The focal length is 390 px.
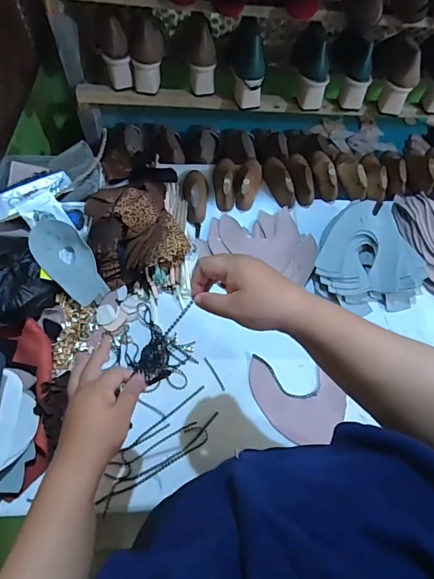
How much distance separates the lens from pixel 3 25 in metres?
0.86

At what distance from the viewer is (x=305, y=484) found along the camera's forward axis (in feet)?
1.00

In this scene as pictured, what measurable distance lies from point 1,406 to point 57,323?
15.5 centimetres

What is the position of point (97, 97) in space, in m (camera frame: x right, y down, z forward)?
(-0.253, -0.408, 0.832)

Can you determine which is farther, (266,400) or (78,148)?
(78,148)

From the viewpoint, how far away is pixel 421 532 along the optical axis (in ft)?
0.69

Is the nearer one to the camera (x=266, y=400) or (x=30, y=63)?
(x=266, y=400)

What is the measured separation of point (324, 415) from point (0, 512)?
50.6cm

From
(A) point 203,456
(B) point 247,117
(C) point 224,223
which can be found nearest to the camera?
(A) point 203,456

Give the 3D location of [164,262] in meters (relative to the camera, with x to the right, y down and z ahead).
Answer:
(-0.097, -0.050, 0.724)

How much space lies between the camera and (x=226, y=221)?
827mm

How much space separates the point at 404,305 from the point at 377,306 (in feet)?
0.17

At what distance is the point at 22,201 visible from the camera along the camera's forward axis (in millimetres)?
746

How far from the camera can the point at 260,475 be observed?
360 mm

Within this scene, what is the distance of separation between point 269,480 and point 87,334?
45.5 cm

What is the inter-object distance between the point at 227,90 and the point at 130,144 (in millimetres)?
265

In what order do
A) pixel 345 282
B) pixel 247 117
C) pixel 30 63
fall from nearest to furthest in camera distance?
pixel 345 282
pixel 30 63
pixel 247 117

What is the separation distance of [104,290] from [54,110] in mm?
798

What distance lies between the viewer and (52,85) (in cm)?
116.5

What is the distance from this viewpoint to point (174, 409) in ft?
2.11

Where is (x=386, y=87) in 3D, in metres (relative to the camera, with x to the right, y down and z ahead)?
(0.353, -0.419, 0.814)

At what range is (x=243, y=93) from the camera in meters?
0.80

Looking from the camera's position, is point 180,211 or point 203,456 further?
point 180,211
